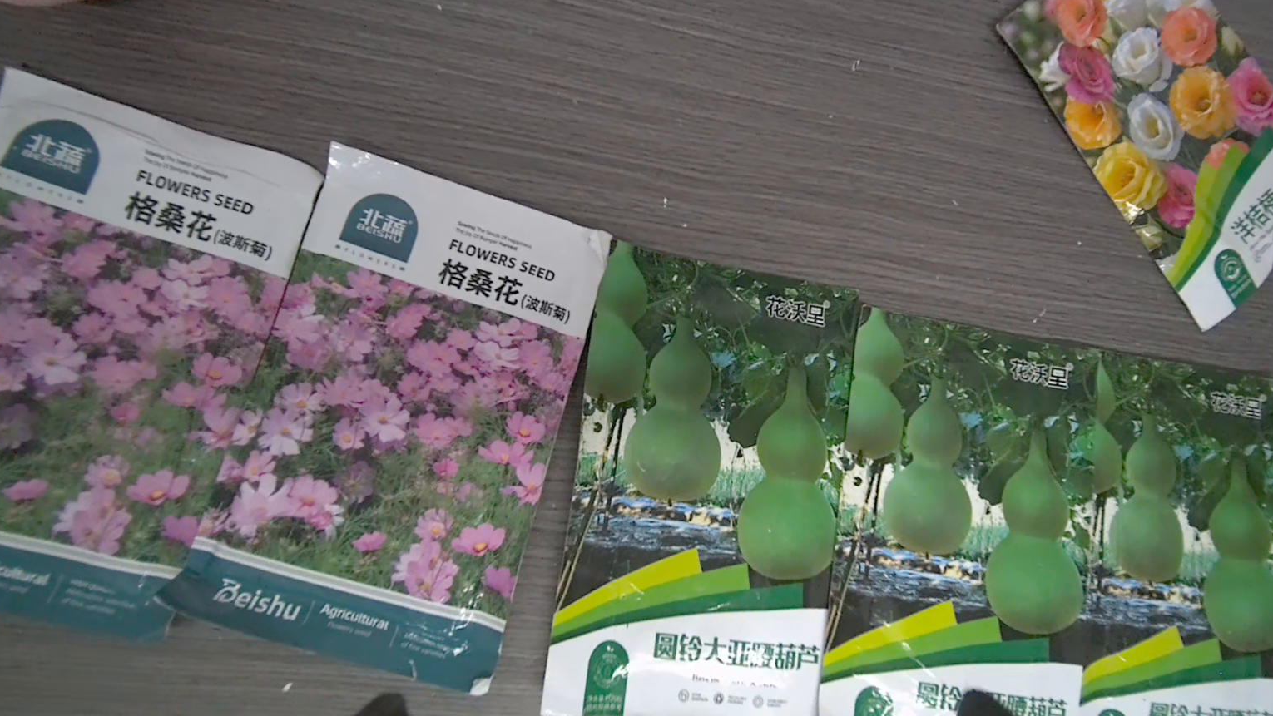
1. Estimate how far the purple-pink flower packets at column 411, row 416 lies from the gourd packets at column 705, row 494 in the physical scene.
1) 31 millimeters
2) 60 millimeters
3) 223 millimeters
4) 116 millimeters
4) 116 millimeters
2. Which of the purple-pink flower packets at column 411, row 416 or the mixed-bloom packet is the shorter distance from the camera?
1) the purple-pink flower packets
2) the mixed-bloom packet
1) the purple-pink flower packets
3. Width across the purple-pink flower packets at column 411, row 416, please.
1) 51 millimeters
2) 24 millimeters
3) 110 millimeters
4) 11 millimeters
3) 110 millimeters
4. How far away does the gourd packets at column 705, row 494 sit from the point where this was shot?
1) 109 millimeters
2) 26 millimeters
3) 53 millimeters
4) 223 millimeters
4) 223 millimeters
